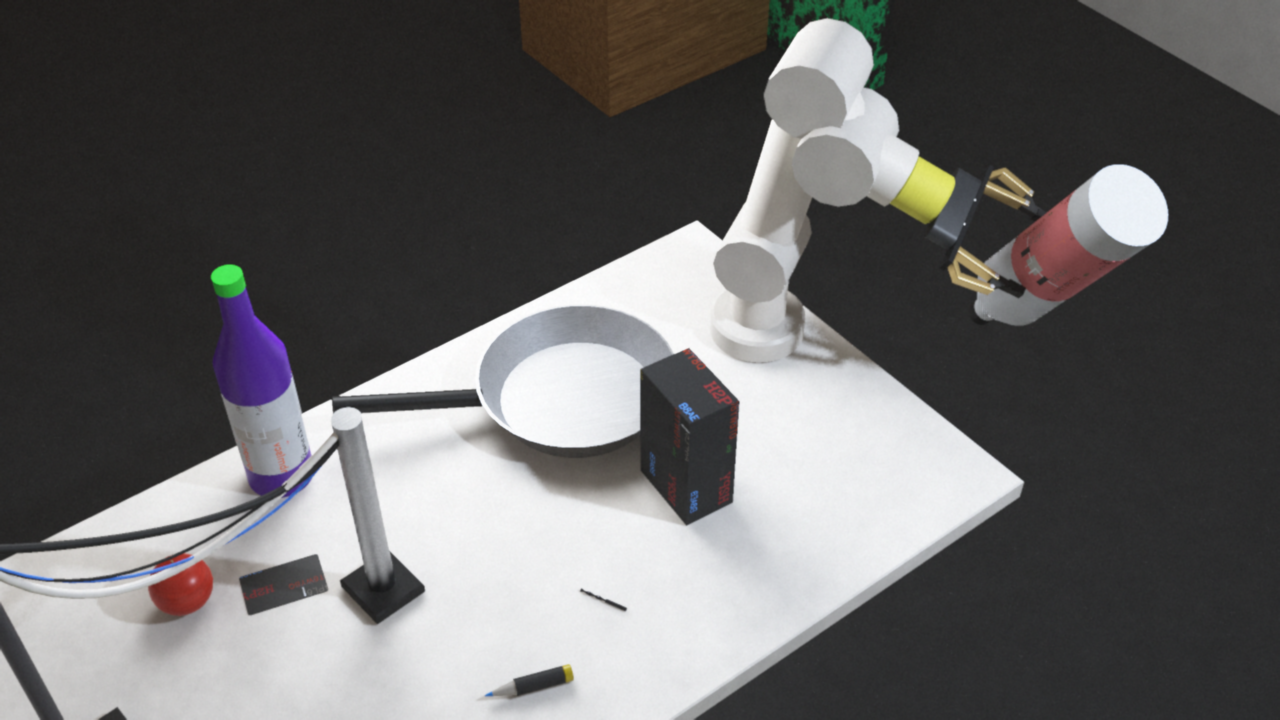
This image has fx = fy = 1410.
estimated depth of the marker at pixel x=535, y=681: 1.40 meters
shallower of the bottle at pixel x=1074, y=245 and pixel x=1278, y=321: The bottle at pixel x=1074, y=245
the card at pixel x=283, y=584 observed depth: 1.50 meters
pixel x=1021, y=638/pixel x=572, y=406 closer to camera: Pixel x=572, y=406
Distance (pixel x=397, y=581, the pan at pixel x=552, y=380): 0.34 meters
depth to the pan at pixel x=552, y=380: 1.72 meters
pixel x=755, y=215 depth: 1.62 meters
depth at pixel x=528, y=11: 3.67 meters
